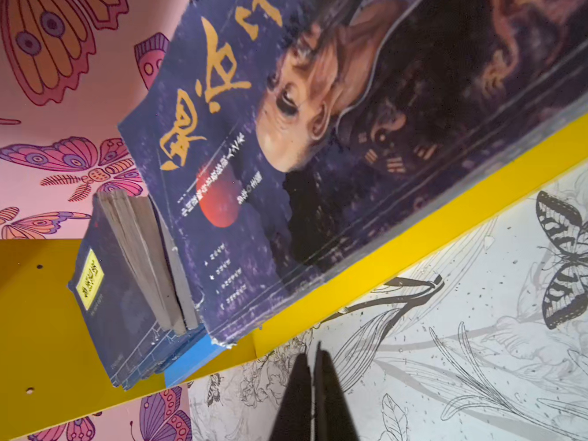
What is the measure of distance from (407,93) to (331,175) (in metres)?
0.037

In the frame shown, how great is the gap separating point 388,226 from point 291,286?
5.1 centimetres

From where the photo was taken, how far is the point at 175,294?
0.872 ft

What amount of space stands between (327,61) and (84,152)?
1.640 ft

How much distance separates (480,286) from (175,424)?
75.1cm

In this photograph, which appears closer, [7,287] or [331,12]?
[331,12]

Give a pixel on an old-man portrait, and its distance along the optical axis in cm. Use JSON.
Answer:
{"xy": [351, 101], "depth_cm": 9.9}

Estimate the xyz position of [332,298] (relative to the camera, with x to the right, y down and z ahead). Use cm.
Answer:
(4.7, 8.6, 36.2)

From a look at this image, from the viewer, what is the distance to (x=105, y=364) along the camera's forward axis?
14.42 inches

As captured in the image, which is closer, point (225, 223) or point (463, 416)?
point (225, 223)

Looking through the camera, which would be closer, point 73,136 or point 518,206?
point 518,206

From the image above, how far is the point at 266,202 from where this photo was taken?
5.29 inches

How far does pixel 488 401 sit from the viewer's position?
24.2 centimetres

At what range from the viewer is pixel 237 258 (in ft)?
0.505

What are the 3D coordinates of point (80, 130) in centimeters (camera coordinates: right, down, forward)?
(-30.2, -12.1, 43.4)

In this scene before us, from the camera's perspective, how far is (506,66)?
6.7 cm

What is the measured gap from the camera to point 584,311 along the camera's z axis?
0.644ft

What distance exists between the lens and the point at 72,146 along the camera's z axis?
0.454 meters
